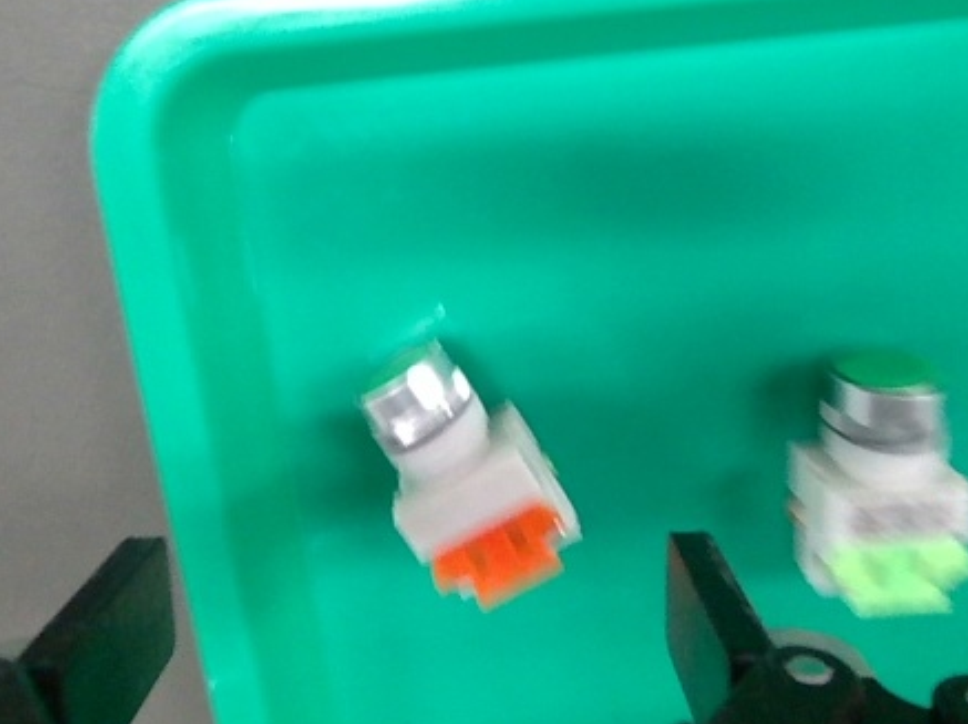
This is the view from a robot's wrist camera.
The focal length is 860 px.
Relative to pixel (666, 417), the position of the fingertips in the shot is lower.
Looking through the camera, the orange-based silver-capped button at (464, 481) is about 21.2 cm away.
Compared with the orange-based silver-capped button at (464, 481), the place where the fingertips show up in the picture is lower.
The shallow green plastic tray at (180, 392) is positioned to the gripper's left.
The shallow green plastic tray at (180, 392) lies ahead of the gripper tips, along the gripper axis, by 4.7 cm.
